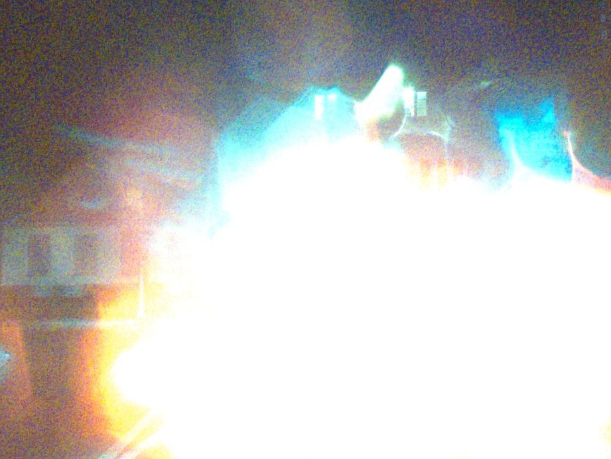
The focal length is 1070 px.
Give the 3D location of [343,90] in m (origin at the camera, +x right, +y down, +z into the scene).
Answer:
(1.79, -6.14, 49.97)

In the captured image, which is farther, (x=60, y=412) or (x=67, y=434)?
(x=60, y=412)

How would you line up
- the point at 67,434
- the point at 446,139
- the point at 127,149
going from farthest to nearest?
the point at 127,149, the point at 446,139, the point at 67,434

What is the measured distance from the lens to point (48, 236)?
5118 cm

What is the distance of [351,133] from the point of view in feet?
163

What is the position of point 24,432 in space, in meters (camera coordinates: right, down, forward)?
(-2.88, 1.98, 11.04)

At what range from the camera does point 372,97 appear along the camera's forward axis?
163 ft

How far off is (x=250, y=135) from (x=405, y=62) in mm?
7949

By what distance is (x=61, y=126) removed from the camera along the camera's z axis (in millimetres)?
70469

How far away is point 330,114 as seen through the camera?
50089mm

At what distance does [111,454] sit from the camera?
9.18m

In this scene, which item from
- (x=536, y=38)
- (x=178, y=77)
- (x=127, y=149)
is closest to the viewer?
(x=536, y=38)

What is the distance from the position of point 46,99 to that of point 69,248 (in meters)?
21.0

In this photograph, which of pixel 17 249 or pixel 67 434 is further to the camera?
pixel 17 249

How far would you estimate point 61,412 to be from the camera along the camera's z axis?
490 inches

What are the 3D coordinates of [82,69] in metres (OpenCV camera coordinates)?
(-14.23, -9.71, 69.59)

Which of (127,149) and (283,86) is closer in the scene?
(283,86)

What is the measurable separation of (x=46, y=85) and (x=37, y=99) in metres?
0.99

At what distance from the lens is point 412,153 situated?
161ft

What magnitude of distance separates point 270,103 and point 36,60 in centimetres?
2294

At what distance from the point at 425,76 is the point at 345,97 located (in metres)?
3.86

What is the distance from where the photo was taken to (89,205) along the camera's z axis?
6594 centimetres

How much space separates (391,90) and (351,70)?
2.09 metres
